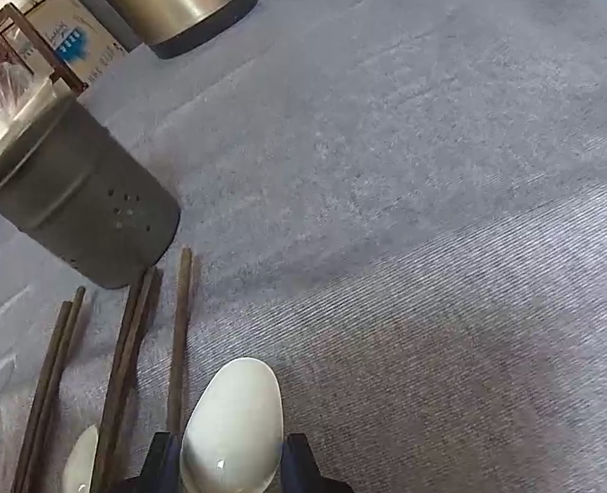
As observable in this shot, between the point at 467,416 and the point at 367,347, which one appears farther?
the point at 367,347

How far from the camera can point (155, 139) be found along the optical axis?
1.179 feet

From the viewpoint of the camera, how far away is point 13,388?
238mm

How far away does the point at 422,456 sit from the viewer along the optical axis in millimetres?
126

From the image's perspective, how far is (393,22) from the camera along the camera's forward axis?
31.5cm

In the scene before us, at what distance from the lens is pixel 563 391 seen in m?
0.119

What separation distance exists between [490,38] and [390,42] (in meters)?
0.077

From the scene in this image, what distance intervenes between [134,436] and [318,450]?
0.303 ft

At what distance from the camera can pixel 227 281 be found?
211 millimetres

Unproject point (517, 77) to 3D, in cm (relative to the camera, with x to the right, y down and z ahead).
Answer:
(12.7, -10.2, 21.6)

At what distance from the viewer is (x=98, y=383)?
206mm

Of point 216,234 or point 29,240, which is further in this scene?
point 29,240

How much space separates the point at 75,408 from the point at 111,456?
51 mm

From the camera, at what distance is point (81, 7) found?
2.013m

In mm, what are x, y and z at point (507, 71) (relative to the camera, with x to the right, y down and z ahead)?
(123, -108, 222)

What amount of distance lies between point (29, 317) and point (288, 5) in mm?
422

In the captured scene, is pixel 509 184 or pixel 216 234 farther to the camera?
pixel 216 234

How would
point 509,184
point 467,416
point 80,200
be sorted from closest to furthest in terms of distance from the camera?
point 467,416, point 509,184, point 80,200

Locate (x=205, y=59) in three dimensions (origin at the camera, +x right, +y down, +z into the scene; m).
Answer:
(-0.097, -0.211, 0.439)

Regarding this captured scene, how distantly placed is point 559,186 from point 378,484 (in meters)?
0.143

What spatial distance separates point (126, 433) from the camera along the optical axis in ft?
0.579

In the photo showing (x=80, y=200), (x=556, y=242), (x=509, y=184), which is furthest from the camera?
(x=80, y=200)
